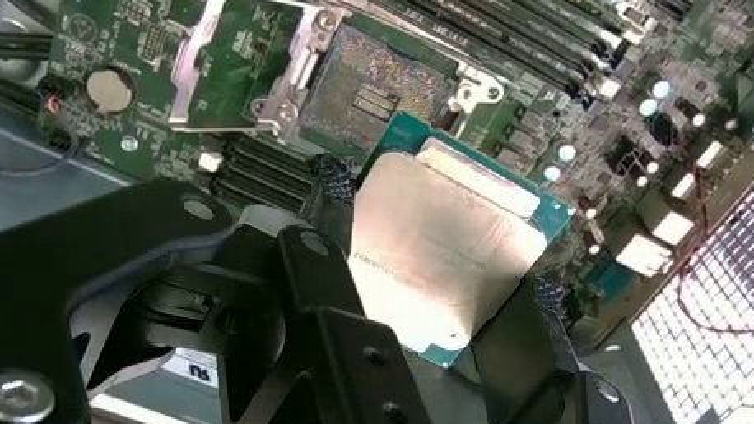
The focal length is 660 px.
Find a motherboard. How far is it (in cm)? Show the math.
Pixel: (237, 45)
Endpoints: (43, 110), (735, 110)
Span in pixels = 735 − 43 = 692 px
True span ≈ 31.8 cm
Depth = focal length × true span ÷ span in pixels = 660 × 31.8 ÷ 692 = 30.3 cm
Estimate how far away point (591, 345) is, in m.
0.350
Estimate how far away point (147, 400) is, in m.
0.223
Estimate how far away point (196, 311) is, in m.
0.103
